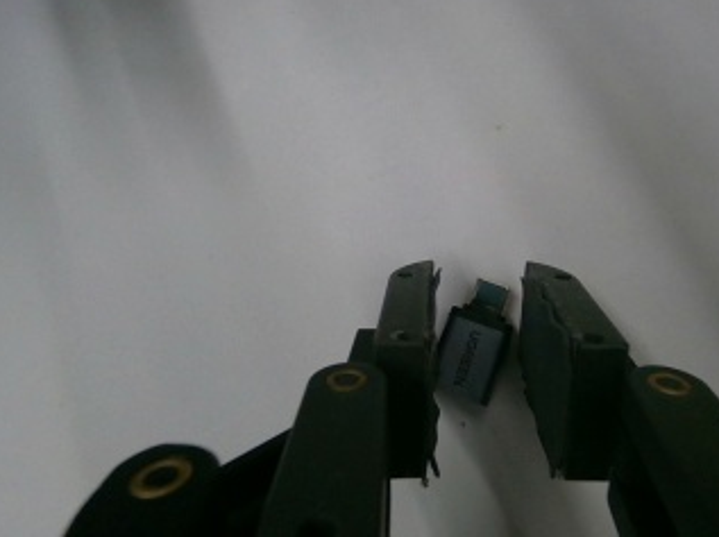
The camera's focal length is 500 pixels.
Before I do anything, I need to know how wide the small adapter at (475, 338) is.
1.4 cm
